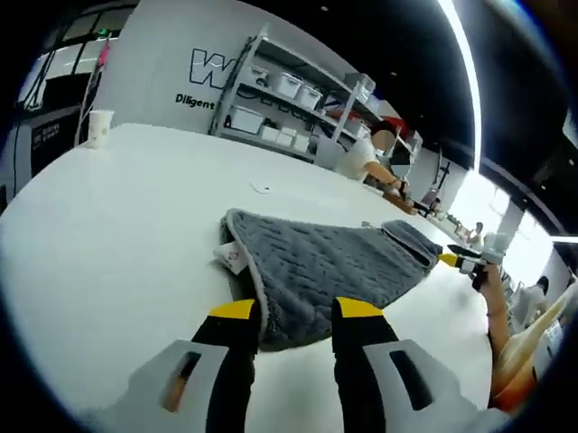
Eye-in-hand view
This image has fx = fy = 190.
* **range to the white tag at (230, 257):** 0.154 meters
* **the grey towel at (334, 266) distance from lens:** 0.216 meters
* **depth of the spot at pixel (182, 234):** 0.178 meters
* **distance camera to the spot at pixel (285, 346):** 0.117 meters
